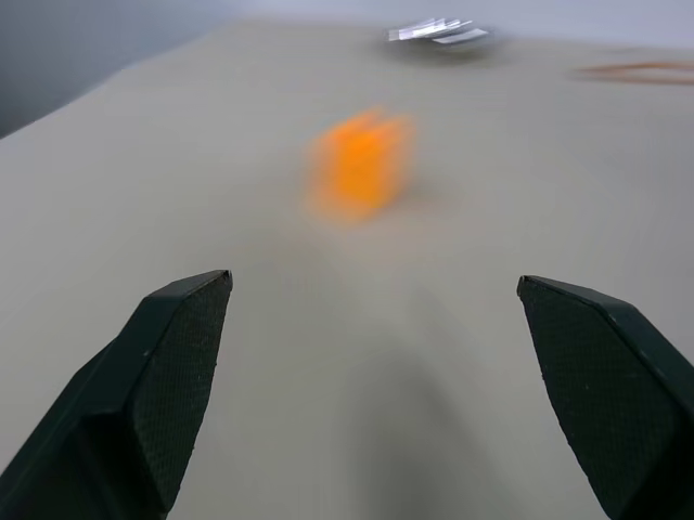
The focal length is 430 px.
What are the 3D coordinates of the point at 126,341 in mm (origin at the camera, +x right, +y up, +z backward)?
(-34, -13, -66)

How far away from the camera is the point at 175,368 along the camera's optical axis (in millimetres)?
69

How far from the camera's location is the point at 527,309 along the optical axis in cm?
10.0

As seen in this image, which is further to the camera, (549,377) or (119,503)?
(549,377)

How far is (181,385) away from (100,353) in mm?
14

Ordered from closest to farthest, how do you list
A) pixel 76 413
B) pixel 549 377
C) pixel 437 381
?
pixel 76 413 < pixel 549 377 < pixel 437 381

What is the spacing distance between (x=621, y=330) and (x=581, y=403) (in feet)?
0.051

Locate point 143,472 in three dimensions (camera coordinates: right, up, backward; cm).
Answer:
(-3.0, -3.1, -6.2)

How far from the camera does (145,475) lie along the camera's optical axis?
6.2 centimetres

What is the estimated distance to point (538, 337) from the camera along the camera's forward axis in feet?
0.302

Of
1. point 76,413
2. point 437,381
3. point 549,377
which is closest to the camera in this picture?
point 76,413

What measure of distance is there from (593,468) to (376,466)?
0.058m

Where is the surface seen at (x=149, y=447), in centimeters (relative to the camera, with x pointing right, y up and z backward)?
(-2.9, -2.8, -6.3)

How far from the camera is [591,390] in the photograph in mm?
73

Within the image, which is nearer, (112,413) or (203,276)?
(112,413)

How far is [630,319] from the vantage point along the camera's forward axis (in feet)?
0.236

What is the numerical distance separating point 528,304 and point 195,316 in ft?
0.240

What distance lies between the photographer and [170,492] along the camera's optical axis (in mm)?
67

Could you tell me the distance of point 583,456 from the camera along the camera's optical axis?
2.90 inches

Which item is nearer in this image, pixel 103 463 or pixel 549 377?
pixel 103 463

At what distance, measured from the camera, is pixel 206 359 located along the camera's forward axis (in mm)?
84
